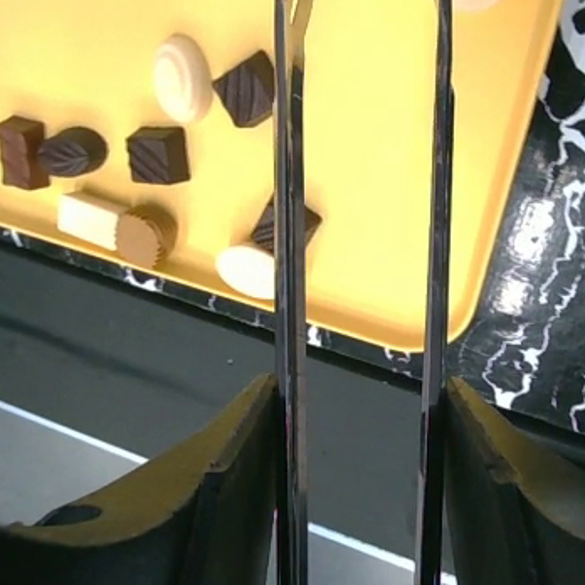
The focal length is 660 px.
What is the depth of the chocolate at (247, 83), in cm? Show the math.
True span ≈ 2.5 cm
Opposite edges: (237, 65), (267, 116)
Span in pixels = √((267 − 237)² + (116 − 65)²) = 59 px
Depth = focal length × true span ÷ span in pixels = 660 × 2.5 ÷ 59 = 28.0 cm
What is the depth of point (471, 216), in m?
0.30
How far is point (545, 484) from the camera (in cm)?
8.4
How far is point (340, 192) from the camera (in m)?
0.31
